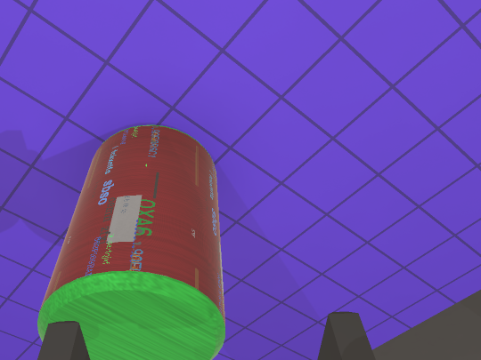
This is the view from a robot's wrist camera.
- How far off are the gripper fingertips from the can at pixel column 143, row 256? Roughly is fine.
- About 5 cm.
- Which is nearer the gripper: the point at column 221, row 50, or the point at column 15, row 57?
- The point at column 221, row 50.
